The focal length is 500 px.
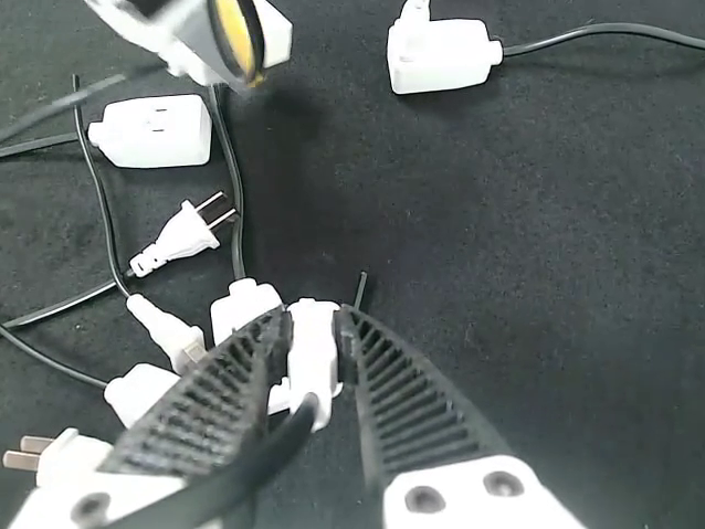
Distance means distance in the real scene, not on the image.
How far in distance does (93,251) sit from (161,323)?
6.1 cm

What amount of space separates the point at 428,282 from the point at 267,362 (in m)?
0.124

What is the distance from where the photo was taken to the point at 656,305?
0.212 meters

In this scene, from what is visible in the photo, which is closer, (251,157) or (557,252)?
(557,252)

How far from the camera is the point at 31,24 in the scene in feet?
0.974

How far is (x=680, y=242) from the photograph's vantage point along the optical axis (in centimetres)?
22.2

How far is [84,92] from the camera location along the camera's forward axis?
0.274 meters

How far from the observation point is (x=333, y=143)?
0.252m

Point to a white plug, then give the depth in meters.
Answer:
(311, 352), 0.119 meters

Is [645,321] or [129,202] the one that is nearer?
[645,321]

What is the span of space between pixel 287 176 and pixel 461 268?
0.311 ft

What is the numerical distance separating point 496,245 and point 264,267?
10.5cm

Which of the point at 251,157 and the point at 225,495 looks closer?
the point at 225,495

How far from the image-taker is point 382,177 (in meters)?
0.243

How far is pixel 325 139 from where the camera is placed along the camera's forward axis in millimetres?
253

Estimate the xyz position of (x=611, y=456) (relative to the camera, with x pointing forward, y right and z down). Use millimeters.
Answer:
(192, 97, 72)

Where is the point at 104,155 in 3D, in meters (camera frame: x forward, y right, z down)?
(0.257, -0.128, -0.056)

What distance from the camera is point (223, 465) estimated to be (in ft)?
0.267
